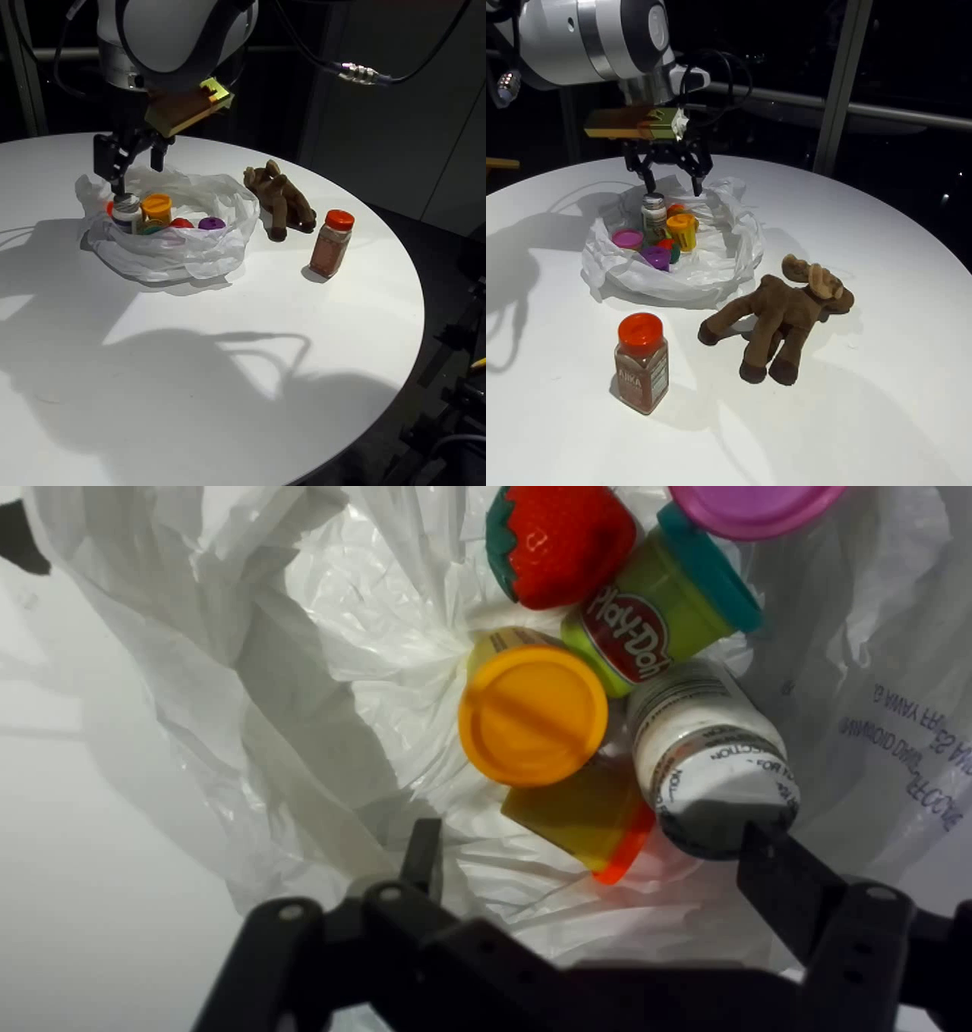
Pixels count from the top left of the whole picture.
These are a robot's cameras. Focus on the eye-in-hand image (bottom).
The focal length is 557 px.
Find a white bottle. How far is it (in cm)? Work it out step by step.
Pixel: (714, 767)
Edge pixels: (644, 797), (771, 722)
Size in the image = sqrt((771 - 644)^2 + (797 - 722)^2) = 147 px
True size ≈ 4.3 cm
Depth = focal length * true size / size in the image = 557 * 4.3 / 147 = 16.3 cm
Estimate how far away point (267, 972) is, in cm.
9.1
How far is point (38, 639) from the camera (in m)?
0.269
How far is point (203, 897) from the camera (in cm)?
34.5
